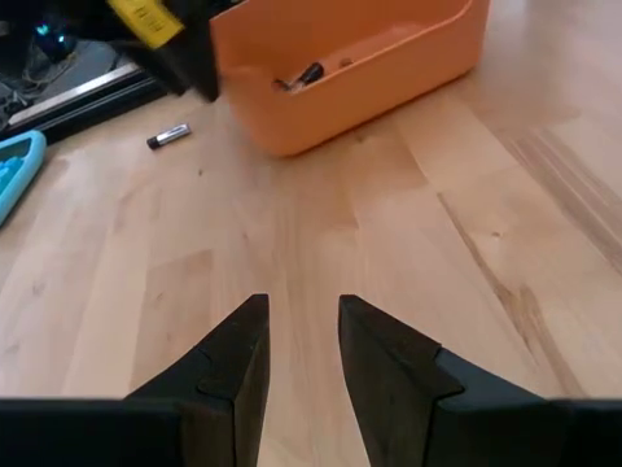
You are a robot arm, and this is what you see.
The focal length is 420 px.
From where the picture was taken, the surface at (170,243) is about 28.6 centimetres away.
The camera is separated from the surface at (503,66) by 30.8 centimetres.
The distance between the lens and the surface at (417,209) is 23.9 centimetres.
From the viewpoint of this photo, the surface at (398,436) is 7.4 centimetres away.
